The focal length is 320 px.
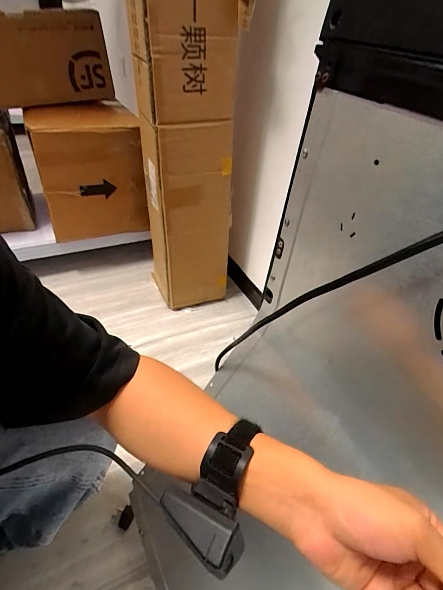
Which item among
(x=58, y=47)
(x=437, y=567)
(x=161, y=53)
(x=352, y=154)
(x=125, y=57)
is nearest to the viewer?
(x=437, y=567)

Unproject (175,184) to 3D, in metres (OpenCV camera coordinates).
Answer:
(-0.113, -0.271, 0.780)

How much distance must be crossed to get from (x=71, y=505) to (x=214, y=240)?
2.258ft

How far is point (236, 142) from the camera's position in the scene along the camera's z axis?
1162 mm

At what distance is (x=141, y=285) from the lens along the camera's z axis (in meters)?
1.146

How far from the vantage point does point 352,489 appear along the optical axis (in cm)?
22.0

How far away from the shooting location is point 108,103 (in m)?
0.989

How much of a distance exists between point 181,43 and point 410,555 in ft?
2.666

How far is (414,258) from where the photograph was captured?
0.222 metres

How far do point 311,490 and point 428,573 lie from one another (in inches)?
3.39

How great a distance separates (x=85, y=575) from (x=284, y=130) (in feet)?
3.840

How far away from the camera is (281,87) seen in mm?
796

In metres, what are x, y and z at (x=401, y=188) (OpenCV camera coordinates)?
(0.125, -0.074, 0.220)

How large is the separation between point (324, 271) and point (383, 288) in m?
0.066

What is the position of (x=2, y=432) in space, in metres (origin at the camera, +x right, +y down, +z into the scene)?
(-0.226, 0.142, 0.329)

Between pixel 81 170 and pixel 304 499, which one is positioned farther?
pixel 81 170

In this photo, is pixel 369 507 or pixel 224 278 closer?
pixel 369 507

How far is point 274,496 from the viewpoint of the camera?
235 millimetres

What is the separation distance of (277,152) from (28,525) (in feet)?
3.736

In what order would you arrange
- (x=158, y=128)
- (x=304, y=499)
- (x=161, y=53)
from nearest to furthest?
1. (x=304, y=499)
2. (x=161, y=53)
3. (x=158, y=128)

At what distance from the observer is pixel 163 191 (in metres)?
0.793

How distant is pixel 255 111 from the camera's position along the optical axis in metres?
0.957

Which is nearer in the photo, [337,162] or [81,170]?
[337,162]
